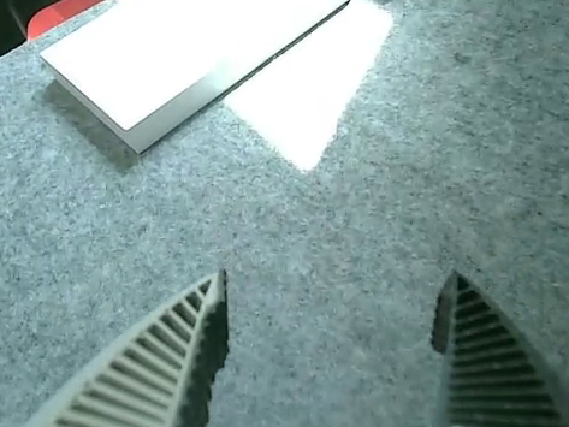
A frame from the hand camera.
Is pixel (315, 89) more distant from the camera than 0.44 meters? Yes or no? no
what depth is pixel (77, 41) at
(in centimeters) 34.2 centimeters
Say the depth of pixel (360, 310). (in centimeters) 24.9 centimeters
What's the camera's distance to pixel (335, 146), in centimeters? 30.2 centimeters
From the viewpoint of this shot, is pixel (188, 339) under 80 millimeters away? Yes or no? no
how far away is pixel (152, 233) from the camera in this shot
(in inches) 11.1 inches
